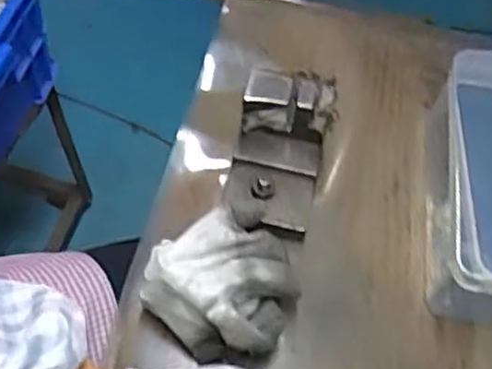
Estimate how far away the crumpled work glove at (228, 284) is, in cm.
43.4
